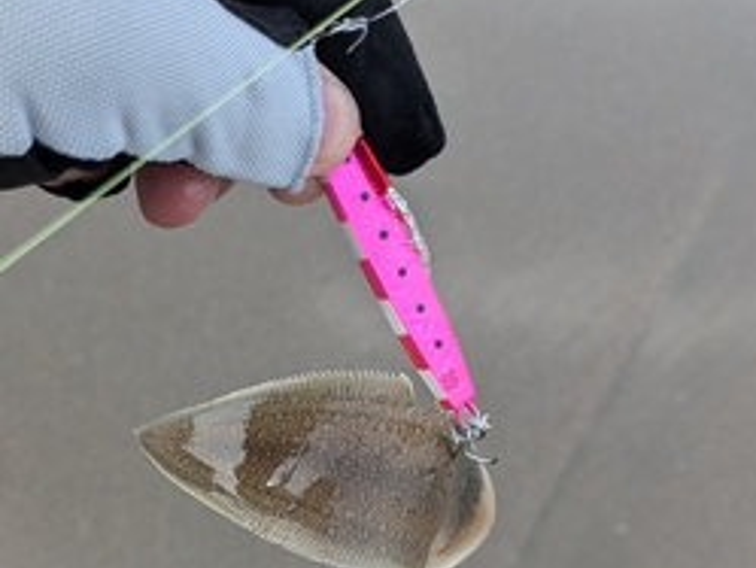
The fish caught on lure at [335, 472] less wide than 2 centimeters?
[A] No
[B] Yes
A
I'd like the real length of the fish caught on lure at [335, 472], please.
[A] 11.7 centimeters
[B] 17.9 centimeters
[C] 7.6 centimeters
C
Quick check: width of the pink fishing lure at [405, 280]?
1.2 centimeters
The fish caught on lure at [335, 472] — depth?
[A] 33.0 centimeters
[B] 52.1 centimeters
A
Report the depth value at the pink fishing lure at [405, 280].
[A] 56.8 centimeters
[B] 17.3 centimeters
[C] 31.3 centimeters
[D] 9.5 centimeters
C
